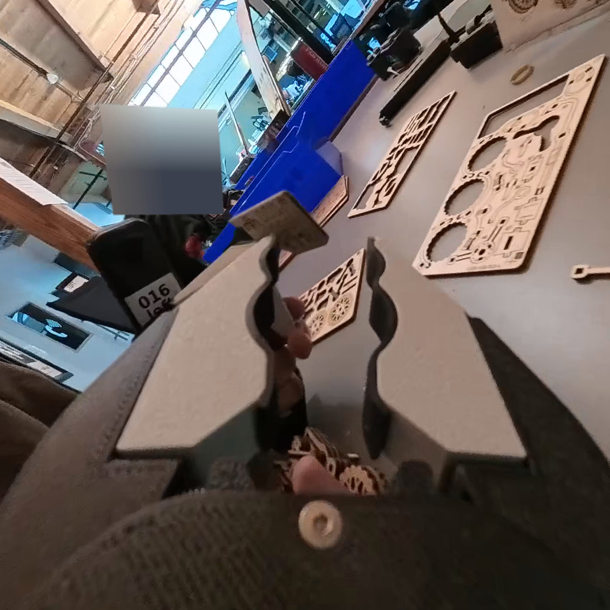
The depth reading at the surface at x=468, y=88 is 36.2 centimetres.
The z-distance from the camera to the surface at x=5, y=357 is 90.6 centimetres.
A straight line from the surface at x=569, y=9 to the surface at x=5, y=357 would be 115.4 centimetres long.
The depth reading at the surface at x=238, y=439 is 7.2 centimetres.
